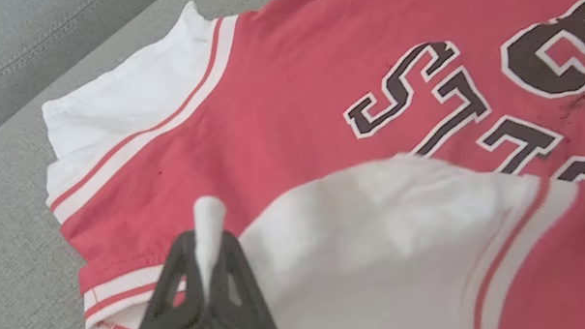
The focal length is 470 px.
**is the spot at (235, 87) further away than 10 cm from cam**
Yes.

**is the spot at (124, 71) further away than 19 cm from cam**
Yes.

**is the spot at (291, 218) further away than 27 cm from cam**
No.

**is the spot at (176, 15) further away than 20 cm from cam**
Yes.

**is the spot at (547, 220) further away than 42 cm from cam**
No.

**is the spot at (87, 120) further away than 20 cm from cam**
Yes.

